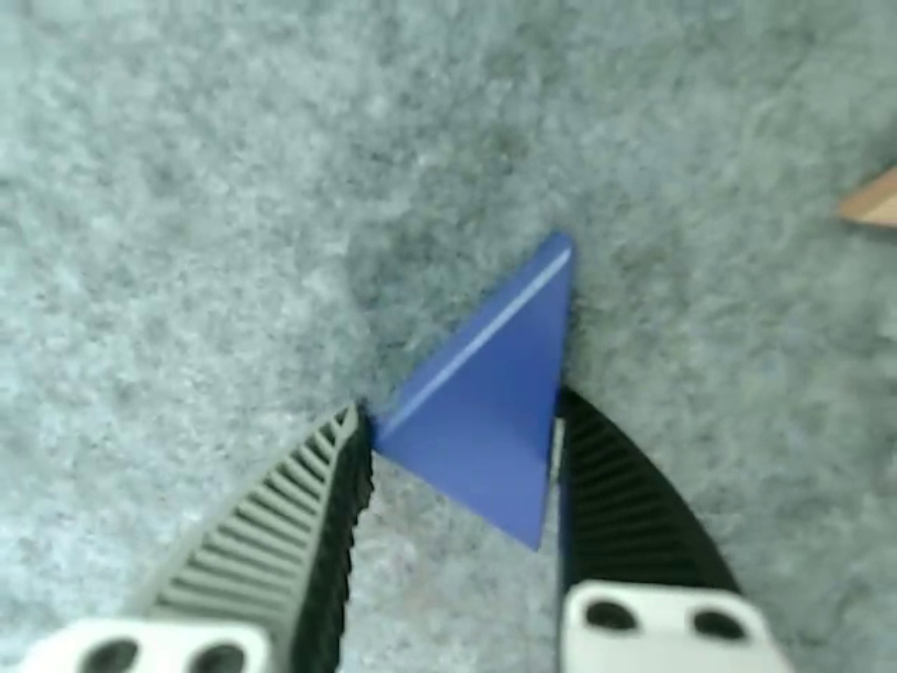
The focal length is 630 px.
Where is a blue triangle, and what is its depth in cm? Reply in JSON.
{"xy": [468, 421], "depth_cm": 11.2}
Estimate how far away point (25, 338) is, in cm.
11.6
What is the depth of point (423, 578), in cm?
14.4
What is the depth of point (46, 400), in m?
0.12
